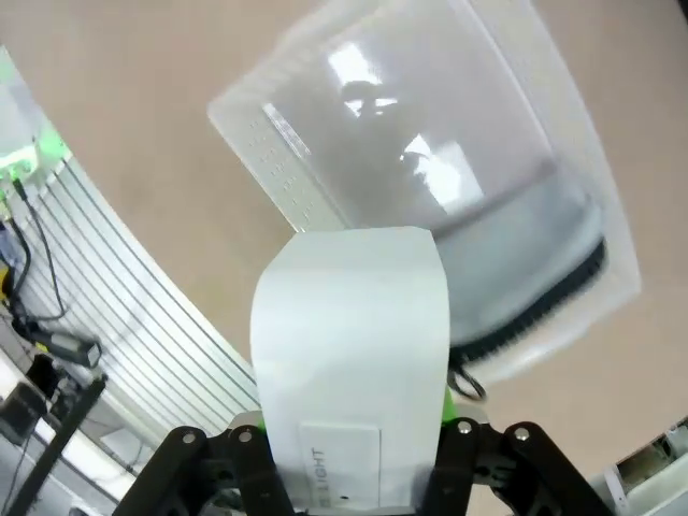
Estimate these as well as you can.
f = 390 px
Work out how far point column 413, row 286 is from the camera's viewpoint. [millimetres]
~88 mm.
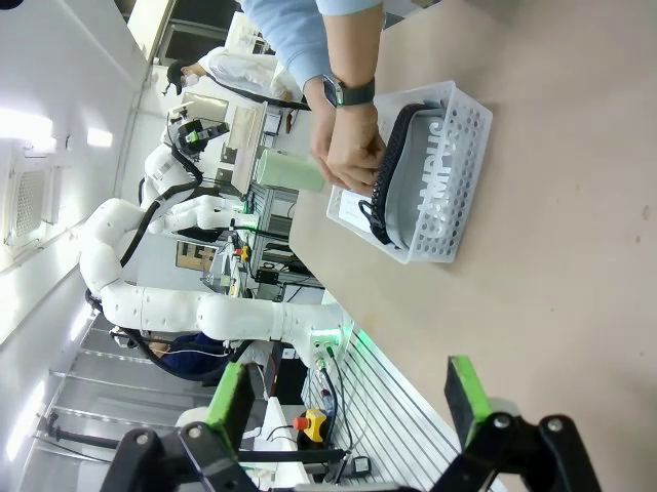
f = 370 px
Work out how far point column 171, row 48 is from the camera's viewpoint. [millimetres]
~4110 mm.
